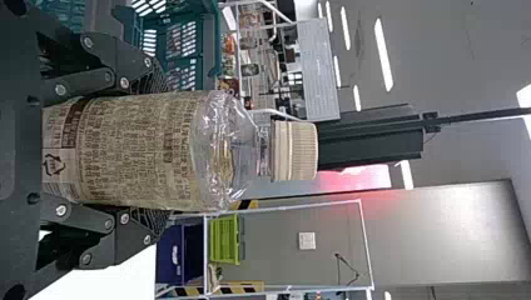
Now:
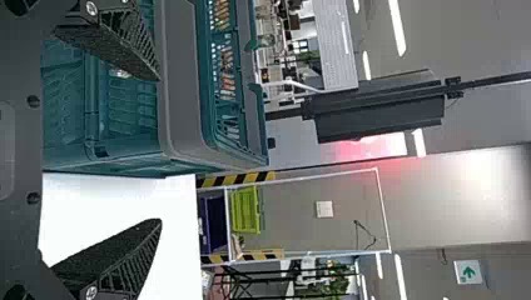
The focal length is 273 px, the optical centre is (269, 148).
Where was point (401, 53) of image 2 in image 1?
[388, 88]
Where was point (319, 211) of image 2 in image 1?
[302, 243]
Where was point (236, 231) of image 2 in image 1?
[213, 262]
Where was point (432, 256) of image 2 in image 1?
[422, 295]
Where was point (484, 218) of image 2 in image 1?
[468, 255]
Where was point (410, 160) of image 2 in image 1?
[395, 193]
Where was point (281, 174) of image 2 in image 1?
[264, 203]
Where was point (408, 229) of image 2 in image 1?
[393, 265]
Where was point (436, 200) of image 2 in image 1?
[420, 235]
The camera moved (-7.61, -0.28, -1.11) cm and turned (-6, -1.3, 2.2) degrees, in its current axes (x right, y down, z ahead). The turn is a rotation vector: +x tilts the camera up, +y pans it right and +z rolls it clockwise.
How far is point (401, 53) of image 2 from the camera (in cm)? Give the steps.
In image 1: (388, 88)
Lens distortion: small
Corrected for the turn = (388, 88) rotated by (6, 1.3, -2.2) degrees = (396, 52)
Disparity in x = 396 - 401 = -5 px, too small to triangulate
Estimated depth ≈ 417.5 cm
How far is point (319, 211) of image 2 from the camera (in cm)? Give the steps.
In image 1: (302, 243)
Lens distortion: small
Corrected for the turn = (302, 243) rotated by (6, 1.3, -2.2) degrees = (310, 211)
Disparity in x = 310 - 319 = -9 px, too small to triangulate
Estimated depth ≈ 218.3 cm
